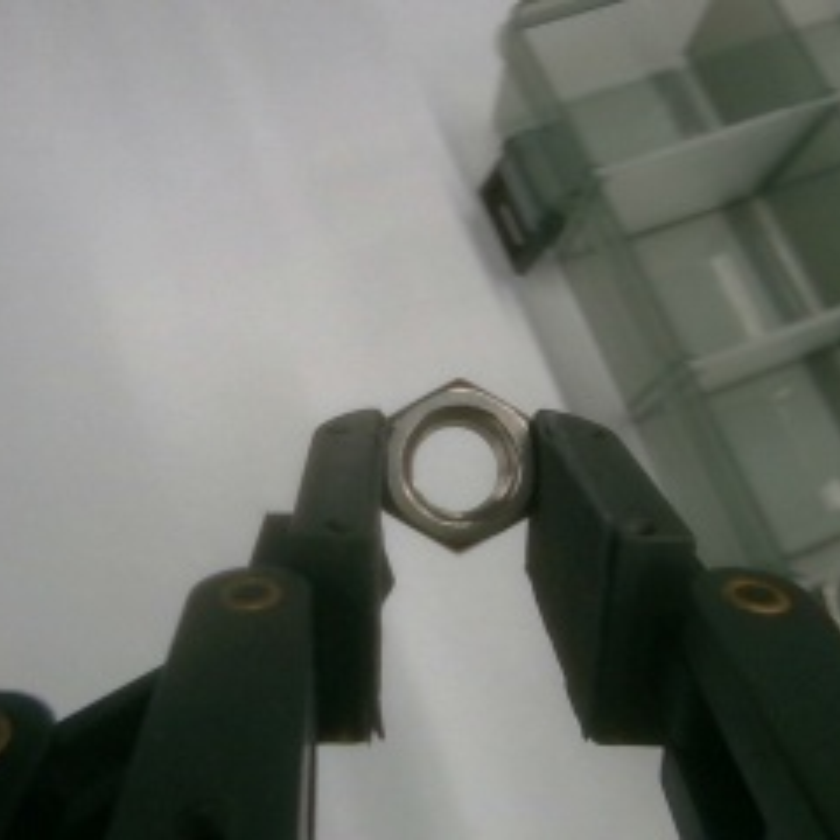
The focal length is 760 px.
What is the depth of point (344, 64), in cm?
22.5
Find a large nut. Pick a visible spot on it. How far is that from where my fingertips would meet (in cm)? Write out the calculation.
Where the fingertips would meet: at (447, 464), depth ≈ 11.2 cm
Large nut: at (456, 407), depth ≈ 9.7 cm
Forward = object depth − fingertip depth = 9.7 − 11.2 = -1.5 cm
Right of the fingertips ≈ 0.0 cm
Down from the fingertips ≈ -0.8 cm
Total distance = √(forward² + right² + down²) = √((-1.5)² + 0.0² + (-0.8)²) = 1.7 cm
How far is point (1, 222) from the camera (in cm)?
21.1
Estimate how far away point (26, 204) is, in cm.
21.3
